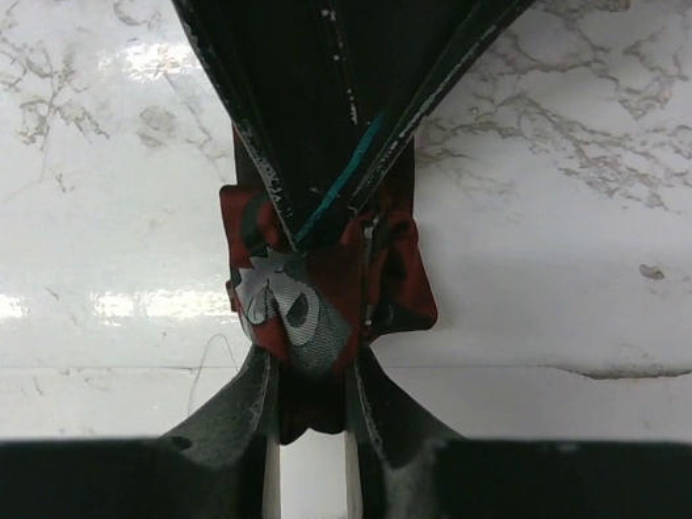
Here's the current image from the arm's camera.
Input: Estimate the distance from the camera to the grey woven label at 292,315.
[A] 3.4 centimetres [B] 11.2 centimetres [C] 6.2 centimetres
Output: [B] 11.2 centimetres
Input: Along the viewing direction, how far away is the surface at 167,411?
[A] 86.7 centimetres [B] 29.7 centimetres [C] 17.4 centimetres [D] 50.7 centimetres
Output: [C] 17.4 centimetres
Input: Which of the surface at 206,250 and the surface at 506,12 is at the front, depth-wise?
[A] the surface at 506,12 [B] the surface at 206,250
Output: [A] the surface at 506,12
